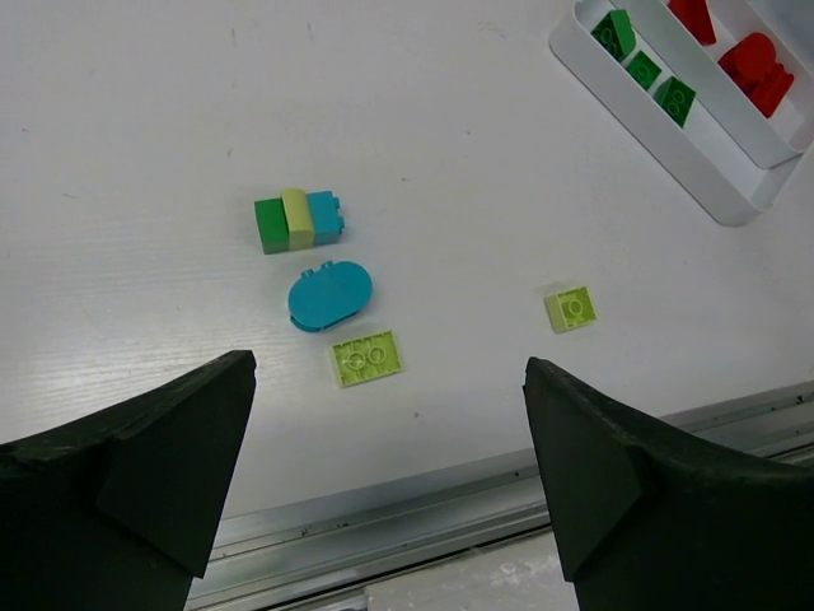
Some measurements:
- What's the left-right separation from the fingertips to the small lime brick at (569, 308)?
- About 14.0 centimeters right, I think.
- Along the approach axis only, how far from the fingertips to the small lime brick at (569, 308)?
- Approximately 18.5 centimeters.
